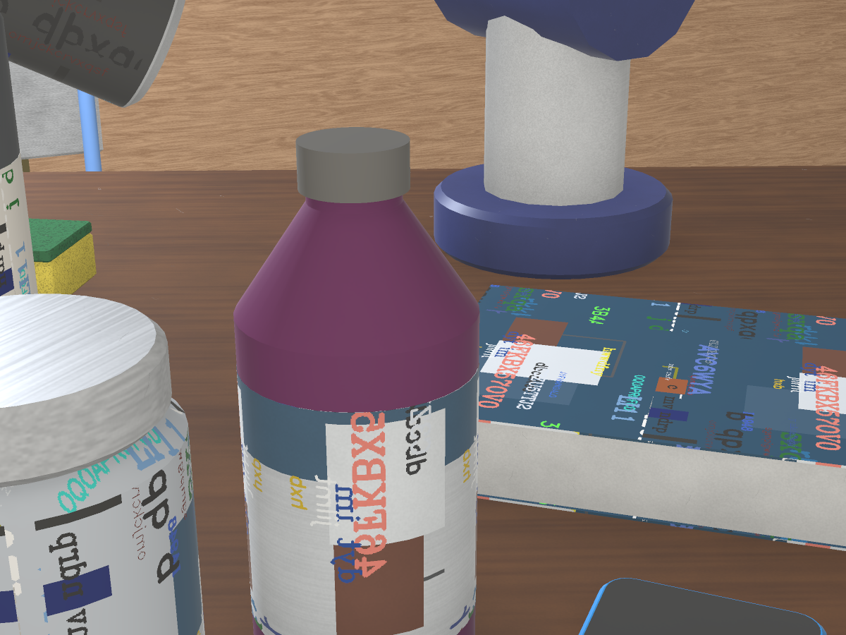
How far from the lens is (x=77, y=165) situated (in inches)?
129.80

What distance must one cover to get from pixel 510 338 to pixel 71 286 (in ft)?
0.872

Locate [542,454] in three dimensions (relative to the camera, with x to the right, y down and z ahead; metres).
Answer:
(0.043, 0.050, 0.449)

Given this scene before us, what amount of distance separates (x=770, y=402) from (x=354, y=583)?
19.9 cm

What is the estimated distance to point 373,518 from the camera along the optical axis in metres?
0.328

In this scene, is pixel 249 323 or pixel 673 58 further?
pixel 673 58

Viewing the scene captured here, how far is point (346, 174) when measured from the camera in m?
0.313

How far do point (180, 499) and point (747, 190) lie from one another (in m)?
0.685

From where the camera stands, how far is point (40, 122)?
2.132 meters

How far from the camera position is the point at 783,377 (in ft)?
1.585

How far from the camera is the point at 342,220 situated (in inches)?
12.56

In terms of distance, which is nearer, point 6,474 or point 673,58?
point 6,474

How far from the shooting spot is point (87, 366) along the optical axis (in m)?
0.226

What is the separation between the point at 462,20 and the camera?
71.2 cm

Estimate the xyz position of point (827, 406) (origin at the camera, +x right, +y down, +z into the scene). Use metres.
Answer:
(0.150, 0.033, 0.459)

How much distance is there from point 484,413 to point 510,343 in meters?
0.067

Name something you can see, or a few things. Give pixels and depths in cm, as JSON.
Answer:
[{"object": "bottle", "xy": [359, 408], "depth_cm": 31.6}]

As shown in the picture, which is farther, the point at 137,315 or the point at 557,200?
the point at 557,200
